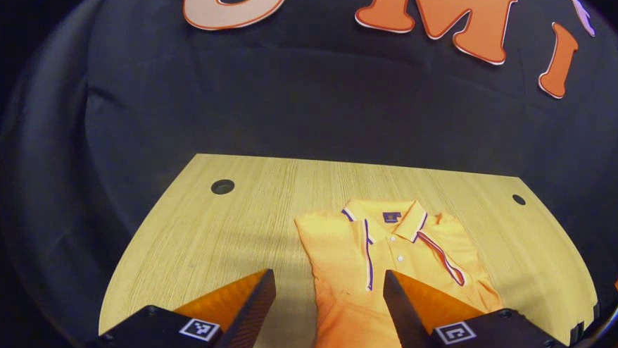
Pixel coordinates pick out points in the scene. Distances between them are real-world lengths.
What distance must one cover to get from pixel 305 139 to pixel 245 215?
269mm

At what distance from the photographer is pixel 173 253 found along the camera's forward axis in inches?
13.41

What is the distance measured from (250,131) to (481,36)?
632mm

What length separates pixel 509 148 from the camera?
1.629ft

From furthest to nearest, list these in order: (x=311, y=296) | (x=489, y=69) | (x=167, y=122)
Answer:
(x=167, y=122) → (x=489, y=69) → (x=311, y=296)

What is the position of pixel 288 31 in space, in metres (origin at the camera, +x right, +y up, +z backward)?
(-0.052, 0.334, -0.379)

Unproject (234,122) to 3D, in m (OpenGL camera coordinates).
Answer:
(-0.197, 0.153, -0.552)

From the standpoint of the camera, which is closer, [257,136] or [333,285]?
[333,285]

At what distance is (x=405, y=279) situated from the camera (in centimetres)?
12.2

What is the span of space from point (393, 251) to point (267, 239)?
225mm

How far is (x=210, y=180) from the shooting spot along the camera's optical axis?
21.25 inches

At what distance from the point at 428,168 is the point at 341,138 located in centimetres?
28.6

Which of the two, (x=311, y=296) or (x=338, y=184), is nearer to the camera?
(x=311, y=296)

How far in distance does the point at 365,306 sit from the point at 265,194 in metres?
0.34

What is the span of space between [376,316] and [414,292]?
0.21 m

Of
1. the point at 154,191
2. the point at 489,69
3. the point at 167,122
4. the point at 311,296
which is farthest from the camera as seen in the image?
the point at 154,191

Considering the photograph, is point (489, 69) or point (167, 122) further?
point (167, 122)

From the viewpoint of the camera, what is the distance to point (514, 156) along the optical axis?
1.671 ft

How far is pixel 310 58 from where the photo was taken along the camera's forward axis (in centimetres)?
42.0

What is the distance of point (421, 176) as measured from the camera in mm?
574

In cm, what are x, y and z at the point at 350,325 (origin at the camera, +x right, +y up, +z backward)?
(5.1, -23.6, -24.1)

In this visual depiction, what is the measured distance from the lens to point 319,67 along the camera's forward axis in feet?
1.42

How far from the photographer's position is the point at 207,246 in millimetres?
365
